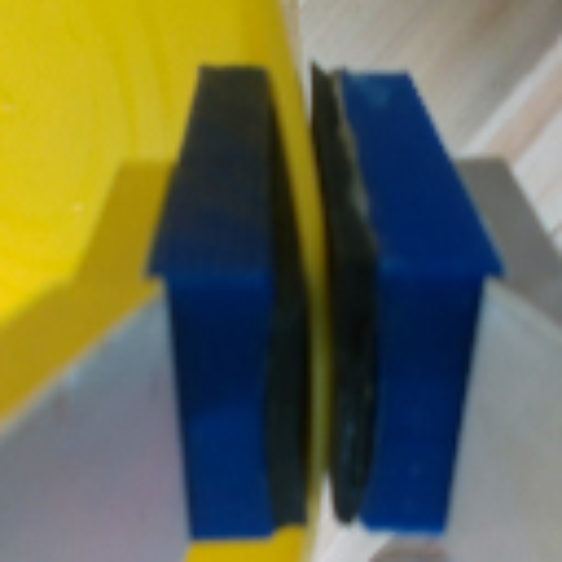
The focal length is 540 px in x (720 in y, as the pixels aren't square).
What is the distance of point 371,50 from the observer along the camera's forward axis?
1.501ft

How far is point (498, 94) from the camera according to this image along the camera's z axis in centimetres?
49.8

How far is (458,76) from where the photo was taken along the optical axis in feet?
1.587

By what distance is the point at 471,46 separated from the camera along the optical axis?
48.1 cm

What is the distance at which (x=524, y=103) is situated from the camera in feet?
1.664

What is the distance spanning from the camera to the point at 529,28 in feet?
1.616

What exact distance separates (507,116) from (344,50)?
16.7 centimetres

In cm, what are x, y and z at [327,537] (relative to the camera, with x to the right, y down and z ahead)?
(4.6, 19.5, 55.0)

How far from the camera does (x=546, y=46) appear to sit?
50.1cm

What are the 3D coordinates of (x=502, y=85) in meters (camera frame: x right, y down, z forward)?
(0.201, -0.132, 0.497)

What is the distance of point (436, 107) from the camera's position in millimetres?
485
